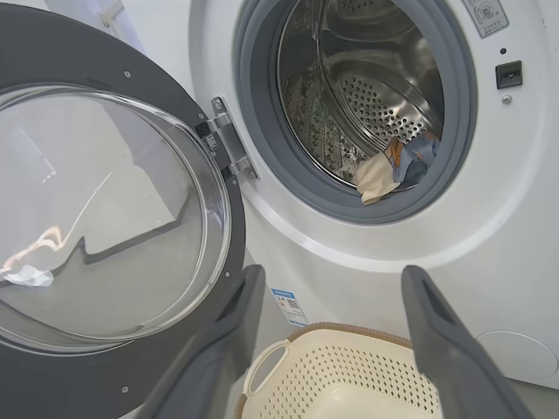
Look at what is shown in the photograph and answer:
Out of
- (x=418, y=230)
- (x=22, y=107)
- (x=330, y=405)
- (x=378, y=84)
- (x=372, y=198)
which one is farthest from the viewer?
(x=378, y=84)

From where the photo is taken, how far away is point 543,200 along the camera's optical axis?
295mm

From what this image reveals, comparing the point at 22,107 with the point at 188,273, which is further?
the point at 188,273

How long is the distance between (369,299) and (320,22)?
0.496 meters

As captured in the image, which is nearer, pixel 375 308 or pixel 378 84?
pixel 375 308

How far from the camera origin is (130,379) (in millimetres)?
405

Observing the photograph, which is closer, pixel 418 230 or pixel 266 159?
pixel 418 230

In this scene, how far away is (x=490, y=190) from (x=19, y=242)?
482 millimetres

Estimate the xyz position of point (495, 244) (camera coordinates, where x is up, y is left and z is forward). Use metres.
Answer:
(-0.039, -0.239, 0.351)

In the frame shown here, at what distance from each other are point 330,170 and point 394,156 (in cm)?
10.6

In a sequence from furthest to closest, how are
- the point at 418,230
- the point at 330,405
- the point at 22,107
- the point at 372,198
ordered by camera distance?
the point at 330,405
the point at 372,198
the point at 418,230
the point at 22,107

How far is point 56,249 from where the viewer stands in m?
0.377

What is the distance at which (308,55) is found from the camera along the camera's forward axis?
0.628 m

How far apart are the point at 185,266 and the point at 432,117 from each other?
1.658 ft

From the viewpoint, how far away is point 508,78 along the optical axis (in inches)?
11.01

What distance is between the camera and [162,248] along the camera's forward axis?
456 millimetres

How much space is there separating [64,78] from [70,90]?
0.012 metres

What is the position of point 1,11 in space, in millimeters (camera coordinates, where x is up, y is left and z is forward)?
(181, 253, 334)

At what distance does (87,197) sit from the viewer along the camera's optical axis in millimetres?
401

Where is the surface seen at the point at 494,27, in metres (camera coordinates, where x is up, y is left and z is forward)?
(0.154, -0.181, 0.267)

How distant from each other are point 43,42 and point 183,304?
32.8 cm

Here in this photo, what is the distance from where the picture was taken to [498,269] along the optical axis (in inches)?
14.33

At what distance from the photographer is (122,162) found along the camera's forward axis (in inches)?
16.80
